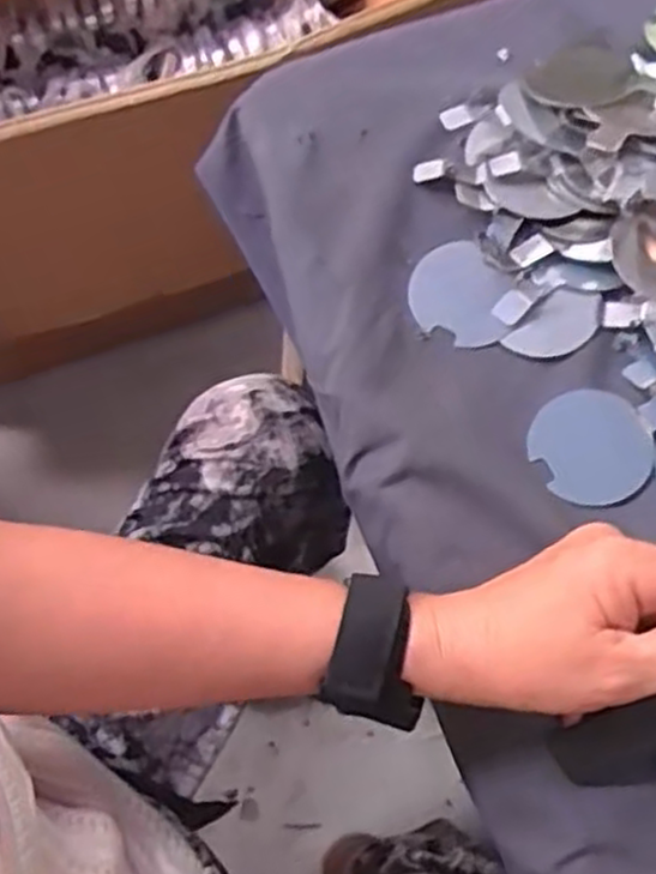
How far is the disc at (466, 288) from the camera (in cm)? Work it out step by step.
Edges: (461, 240), (461, 348)
Physical size: about 5.4 cm
Apparent size = 348 - 240 = 108 px
Focal length: about 870 px
Distance from the camera = focal length * physical size / apparent size = 870 * 5.4 / 108 = 43.5 cm
